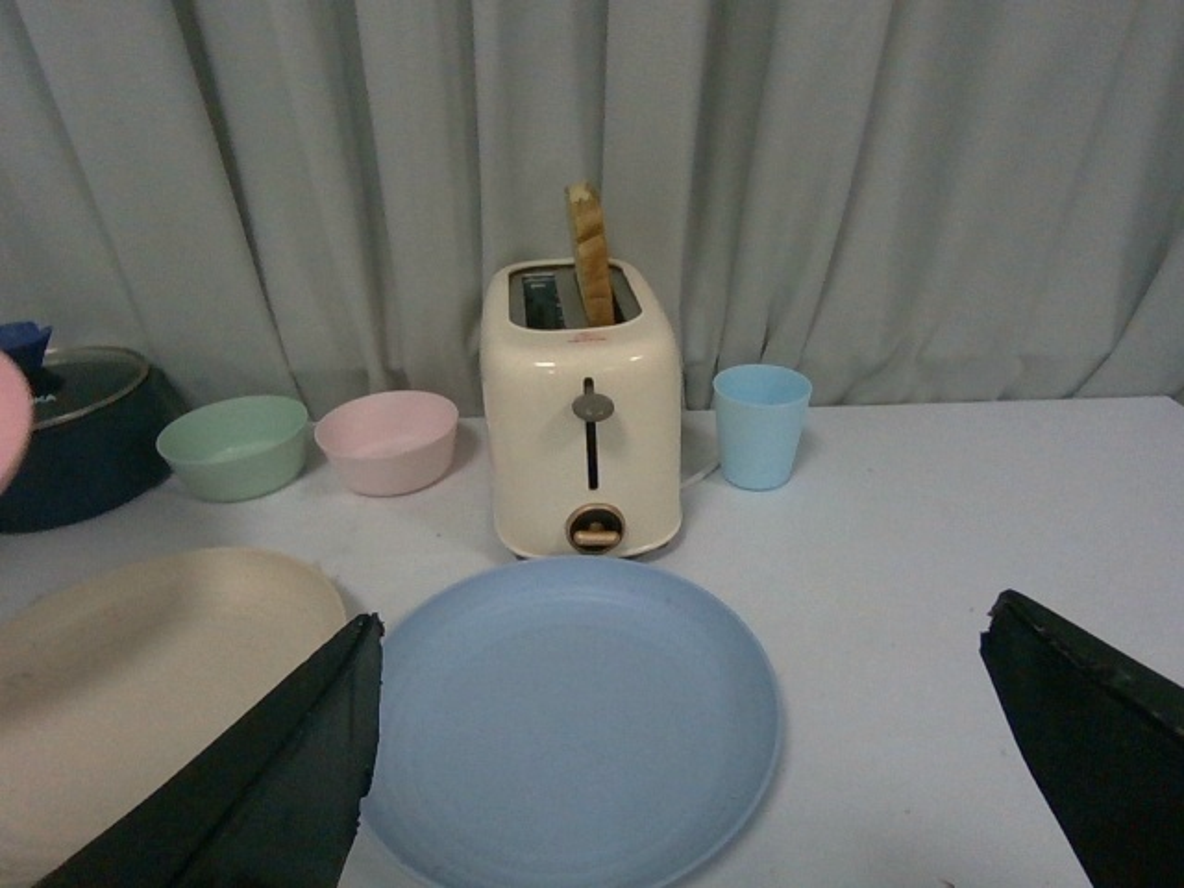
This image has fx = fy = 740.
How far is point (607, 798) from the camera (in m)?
0.359
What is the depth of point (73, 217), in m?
0.596
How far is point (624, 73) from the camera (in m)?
0.534
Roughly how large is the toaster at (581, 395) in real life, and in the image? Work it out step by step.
Physical size ≈ 17.3 cm
Endpoints: (581, 302), (581, 552)
Size in the image = 552 - 302 = 250 px
